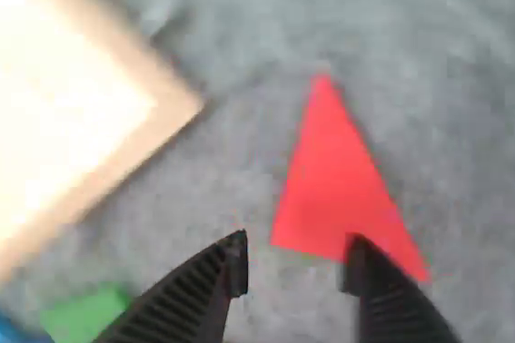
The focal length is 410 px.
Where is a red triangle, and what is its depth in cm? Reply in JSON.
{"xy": [336, 197], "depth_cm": 16.1}
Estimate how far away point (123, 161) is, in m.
0.147
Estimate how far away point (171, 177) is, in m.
0.159
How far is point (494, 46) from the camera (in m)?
0.148
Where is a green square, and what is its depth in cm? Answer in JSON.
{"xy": [74, 322], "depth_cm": 17.1}
